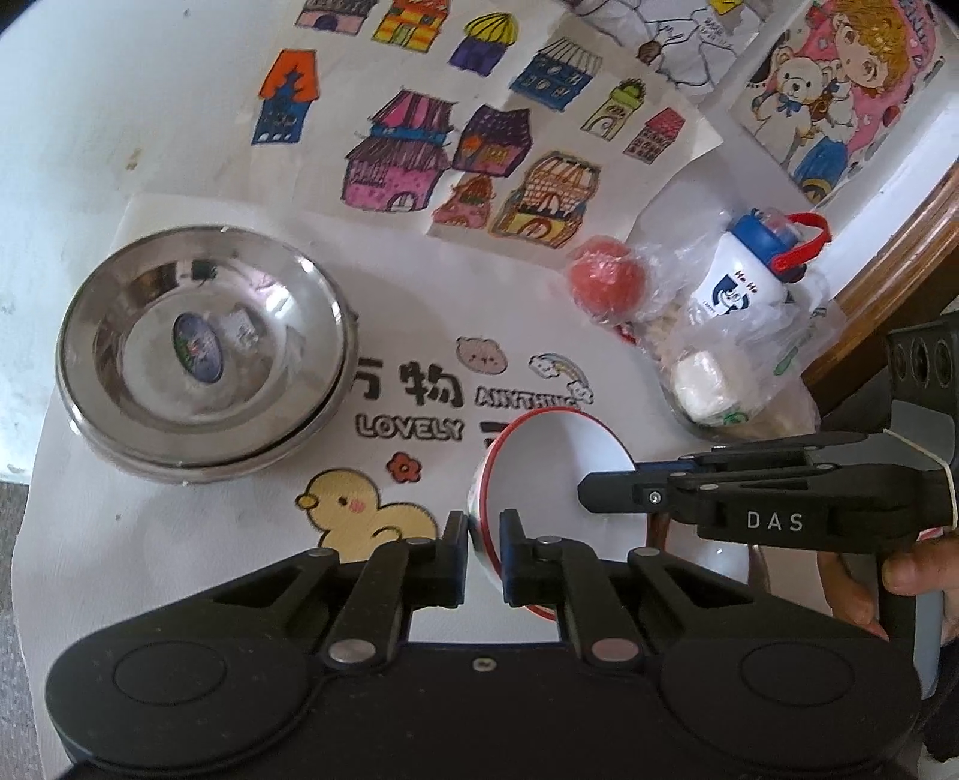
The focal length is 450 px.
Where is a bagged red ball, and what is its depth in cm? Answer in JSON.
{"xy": [604, 272], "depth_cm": 37.4}
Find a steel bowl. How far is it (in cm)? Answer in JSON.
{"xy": [208, 348], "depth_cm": 20.8}
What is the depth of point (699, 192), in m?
0.39
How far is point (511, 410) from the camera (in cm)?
30.0
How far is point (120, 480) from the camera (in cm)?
15.5
